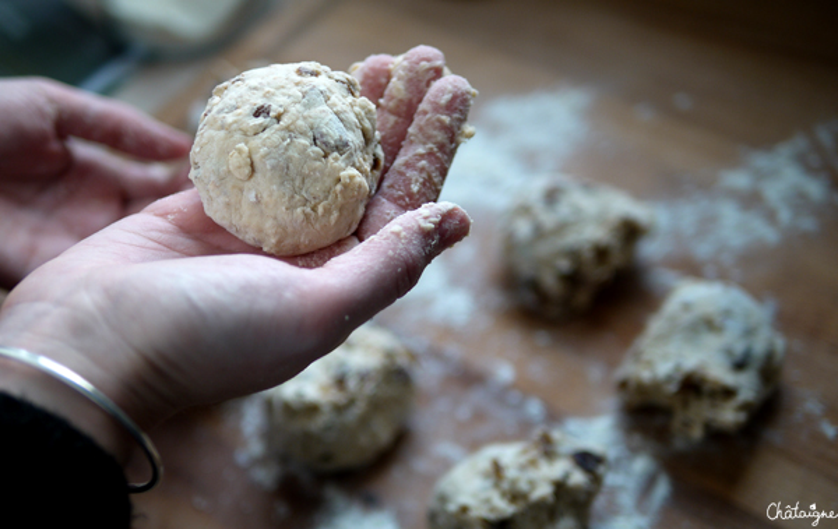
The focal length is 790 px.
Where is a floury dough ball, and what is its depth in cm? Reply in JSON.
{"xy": [288, 157], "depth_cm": 25.2}
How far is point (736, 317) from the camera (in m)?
0.346
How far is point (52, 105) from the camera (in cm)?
33.6
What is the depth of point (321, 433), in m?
0.325
